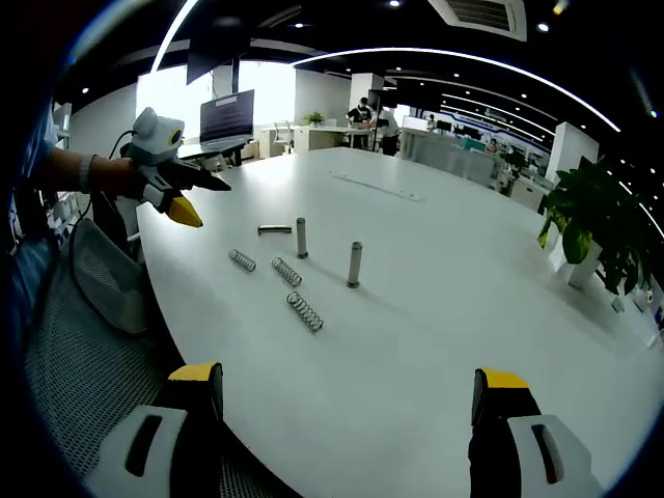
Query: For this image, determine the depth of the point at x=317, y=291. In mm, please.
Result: Approximately 263 mm.
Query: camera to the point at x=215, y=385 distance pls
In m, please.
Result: Approximately 0.073 m.
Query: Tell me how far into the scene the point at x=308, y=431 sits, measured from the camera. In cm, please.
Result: Approximately 13.5 cm.
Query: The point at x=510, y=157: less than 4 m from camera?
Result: Yes.
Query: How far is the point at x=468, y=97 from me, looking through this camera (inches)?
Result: Approximately 139.3 in.
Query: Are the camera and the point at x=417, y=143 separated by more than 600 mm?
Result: Yes.
